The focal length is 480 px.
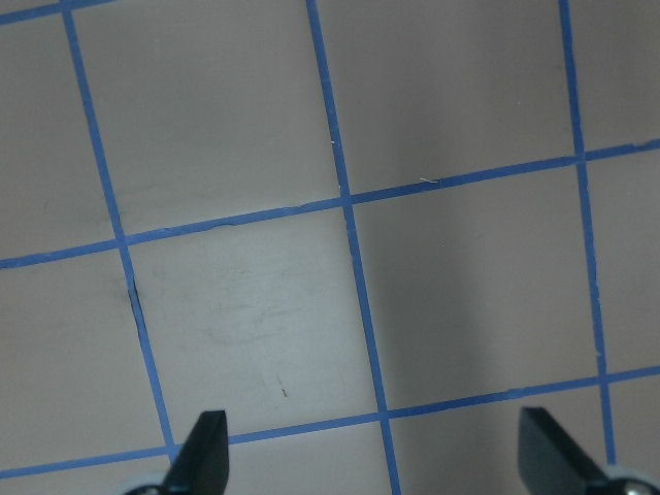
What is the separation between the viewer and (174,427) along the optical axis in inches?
20.86

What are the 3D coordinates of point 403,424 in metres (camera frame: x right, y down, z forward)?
(0.076, 0.196, 0.526)

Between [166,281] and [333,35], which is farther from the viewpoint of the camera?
[166,281]

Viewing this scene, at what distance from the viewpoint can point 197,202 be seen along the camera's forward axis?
19.49 inches

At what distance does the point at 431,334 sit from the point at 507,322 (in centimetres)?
8.2

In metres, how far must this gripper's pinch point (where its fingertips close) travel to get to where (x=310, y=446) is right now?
0.41

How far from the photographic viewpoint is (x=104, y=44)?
0.47 metres

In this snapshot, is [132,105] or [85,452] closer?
[132,105]

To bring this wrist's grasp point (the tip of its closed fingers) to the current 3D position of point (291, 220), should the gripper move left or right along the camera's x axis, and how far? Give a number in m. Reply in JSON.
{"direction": "left", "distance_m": 0.057}

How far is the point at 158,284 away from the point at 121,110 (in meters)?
0.18

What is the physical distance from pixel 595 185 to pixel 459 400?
268 millimetres

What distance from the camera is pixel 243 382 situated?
1.711 feet

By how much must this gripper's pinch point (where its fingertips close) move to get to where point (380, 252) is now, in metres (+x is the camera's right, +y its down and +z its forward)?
(0.036, -0.053, 0.339)

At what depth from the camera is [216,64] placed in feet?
1.56

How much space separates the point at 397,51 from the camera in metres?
0.47

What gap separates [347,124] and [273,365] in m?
0.27

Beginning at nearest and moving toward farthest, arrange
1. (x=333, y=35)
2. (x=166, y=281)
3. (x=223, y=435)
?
(x=223, y=435)
(x=333, y=35)
(x=166, y=281)

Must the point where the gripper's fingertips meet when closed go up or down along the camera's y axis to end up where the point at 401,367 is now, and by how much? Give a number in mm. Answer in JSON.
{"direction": "down", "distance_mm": 73}

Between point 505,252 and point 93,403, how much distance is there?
0.48 meters

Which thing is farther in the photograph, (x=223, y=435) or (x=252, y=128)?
(x=252, y=128)

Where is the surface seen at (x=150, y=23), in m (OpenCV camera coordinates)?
(-0.182, -0.221, 0.471)

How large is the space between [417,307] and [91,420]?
0.38 metres

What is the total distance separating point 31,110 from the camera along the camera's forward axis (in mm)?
484

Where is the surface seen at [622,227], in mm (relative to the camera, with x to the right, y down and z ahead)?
(298, -20, 492)

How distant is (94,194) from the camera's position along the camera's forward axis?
0.49 meters

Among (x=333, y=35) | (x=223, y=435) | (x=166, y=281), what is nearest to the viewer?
(x=223, y=435)

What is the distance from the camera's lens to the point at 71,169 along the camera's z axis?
1.614 ft
